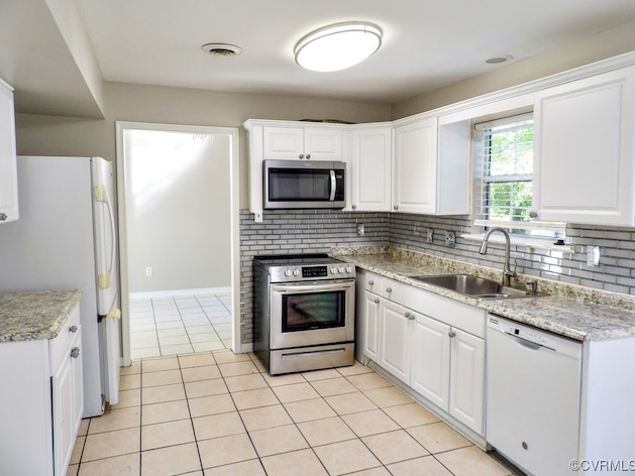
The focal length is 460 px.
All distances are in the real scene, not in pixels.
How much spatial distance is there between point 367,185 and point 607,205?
2.11 meters

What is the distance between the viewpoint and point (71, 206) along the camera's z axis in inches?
110

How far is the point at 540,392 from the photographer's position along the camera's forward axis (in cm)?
221

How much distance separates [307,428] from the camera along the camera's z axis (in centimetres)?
290

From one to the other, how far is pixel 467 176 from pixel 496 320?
57.1 inches

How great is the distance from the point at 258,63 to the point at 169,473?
2.60m

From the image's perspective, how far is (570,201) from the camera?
2412 millimetres

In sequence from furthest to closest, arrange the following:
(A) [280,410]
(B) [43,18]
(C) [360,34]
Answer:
1. (A) [280,410]
2. (C) [360,34]
3. (B) [43,18]

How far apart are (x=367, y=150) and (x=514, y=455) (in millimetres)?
2595

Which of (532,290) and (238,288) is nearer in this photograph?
(532,290)

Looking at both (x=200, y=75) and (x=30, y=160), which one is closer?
(x=30, y=160)

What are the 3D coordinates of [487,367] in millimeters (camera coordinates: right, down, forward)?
(937, 716, 2555)

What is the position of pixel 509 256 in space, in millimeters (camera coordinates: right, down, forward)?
(1259, 123, 3036)

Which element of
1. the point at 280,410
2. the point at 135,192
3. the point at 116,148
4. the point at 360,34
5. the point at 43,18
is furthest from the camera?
the point at 135,192

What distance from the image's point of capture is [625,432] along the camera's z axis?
2098 mm

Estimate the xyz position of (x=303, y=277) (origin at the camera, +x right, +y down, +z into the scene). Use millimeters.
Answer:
(-115, 323, 3741)

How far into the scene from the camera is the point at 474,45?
2817 millimetres

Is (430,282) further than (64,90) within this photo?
Yes

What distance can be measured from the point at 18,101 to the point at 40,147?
0.67 m

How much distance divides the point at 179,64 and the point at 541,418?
3.09m

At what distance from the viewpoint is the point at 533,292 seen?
112 inches

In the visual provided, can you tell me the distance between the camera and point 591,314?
7.59ft

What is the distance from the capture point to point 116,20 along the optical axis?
2.47 meters
